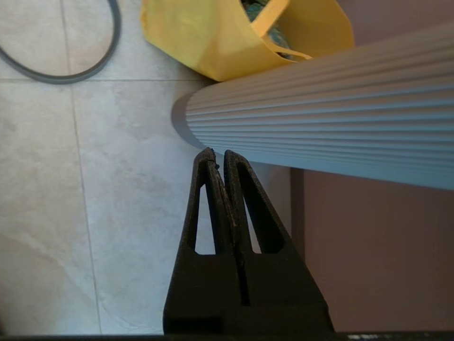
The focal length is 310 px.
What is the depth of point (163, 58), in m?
0.69
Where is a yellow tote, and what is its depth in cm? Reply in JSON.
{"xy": [216, 42], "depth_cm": 52.0}
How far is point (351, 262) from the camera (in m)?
0.75
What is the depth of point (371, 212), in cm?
67.8
